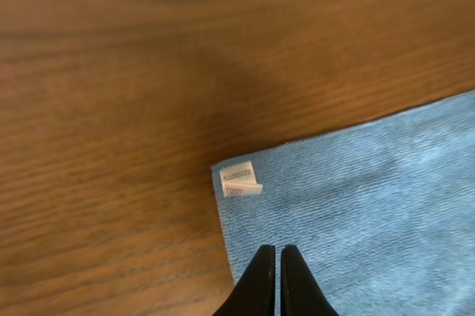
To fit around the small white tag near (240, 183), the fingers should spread 0.020 m.
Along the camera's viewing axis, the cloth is 0.201 m out.
